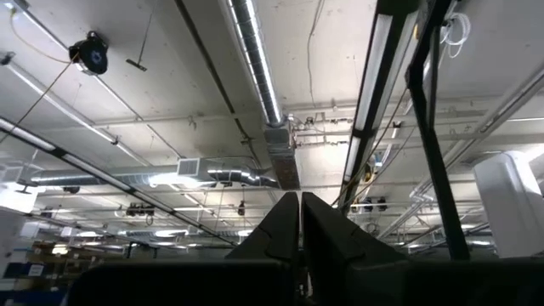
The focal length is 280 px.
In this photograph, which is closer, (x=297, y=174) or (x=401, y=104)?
(x=401, y=104)

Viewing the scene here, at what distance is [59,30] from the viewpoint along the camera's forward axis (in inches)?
87.80

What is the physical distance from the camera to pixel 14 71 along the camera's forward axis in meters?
2.555

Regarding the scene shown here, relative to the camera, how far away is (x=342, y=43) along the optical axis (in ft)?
7.361

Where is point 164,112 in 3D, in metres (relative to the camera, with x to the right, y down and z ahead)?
(-1.254, -0.490, 3.132)

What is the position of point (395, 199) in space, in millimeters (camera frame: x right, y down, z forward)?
(2149, 775, 4871)

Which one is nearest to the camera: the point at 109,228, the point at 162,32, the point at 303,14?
the point at 303,14

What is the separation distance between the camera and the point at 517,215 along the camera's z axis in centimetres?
306.7

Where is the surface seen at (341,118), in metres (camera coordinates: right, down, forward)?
(0.739, -0.410, 3.053)

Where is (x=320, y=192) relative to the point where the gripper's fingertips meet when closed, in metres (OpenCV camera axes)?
(0.764, 0.597, 4.500)

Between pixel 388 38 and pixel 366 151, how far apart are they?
117.3 centimetres

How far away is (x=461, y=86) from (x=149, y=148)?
12.327 ft

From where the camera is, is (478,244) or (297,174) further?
(478,244)

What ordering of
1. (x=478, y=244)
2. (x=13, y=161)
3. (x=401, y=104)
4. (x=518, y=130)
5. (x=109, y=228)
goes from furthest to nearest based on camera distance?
(x=109, y=228) > (x=478, y=244) > (x=13, y=161) > (x=518, y=130) > (x=401, y=104)

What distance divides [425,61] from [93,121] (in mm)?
3572

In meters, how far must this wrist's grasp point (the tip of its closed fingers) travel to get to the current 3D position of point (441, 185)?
0.782

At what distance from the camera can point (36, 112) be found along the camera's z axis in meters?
3.123

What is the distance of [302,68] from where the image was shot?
248.2 centimetres

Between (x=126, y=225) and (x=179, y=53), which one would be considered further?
(x=126, y=225)

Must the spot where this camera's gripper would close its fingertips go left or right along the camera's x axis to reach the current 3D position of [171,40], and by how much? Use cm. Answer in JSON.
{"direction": "left", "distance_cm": 87.5}

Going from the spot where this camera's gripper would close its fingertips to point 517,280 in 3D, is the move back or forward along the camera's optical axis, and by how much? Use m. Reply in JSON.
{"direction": "back", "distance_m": 0.074}

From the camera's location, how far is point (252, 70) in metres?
2.186

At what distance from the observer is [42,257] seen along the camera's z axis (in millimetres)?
5316

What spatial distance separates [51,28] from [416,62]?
2.740 metres

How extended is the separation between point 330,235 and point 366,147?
242.0 cm

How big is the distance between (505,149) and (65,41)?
16.087ft

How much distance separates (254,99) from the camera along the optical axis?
9.560 ft
